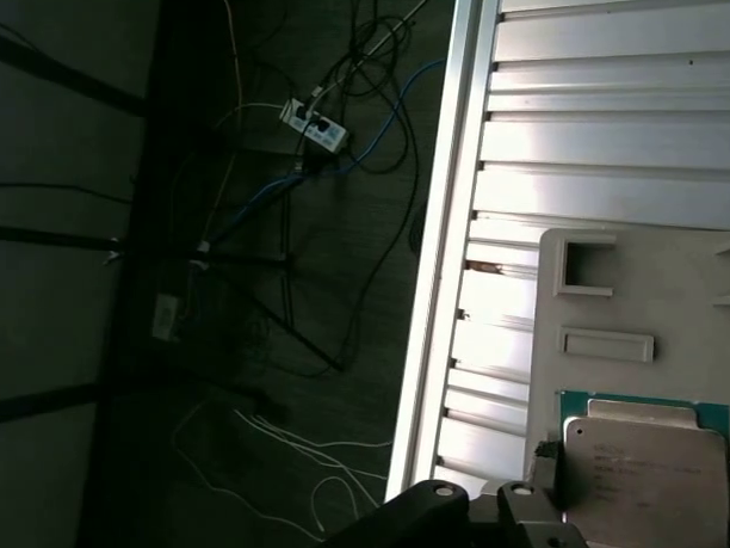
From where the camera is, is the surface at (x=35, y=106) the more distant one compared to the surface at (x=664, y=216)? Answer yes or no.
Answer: yes
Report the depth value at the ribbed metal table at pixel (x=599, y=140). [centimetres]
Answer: 28.2
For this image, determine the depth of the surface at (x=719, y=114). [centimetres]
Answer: 26.1
